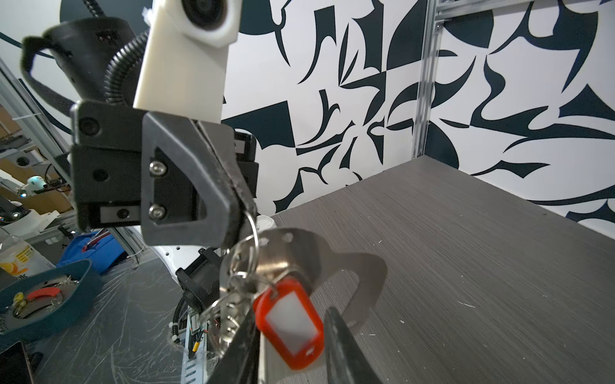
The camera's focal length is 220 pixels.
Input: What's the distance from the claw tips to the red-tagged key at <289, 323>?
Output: About 0.6 in.
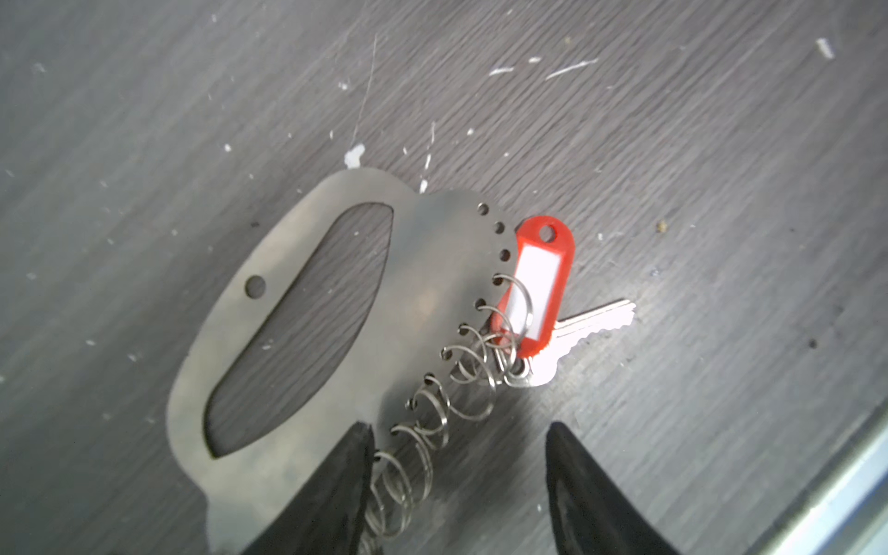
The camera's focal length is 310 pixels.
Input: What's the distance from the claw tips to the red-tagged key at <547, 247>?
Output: About 2.7 in.
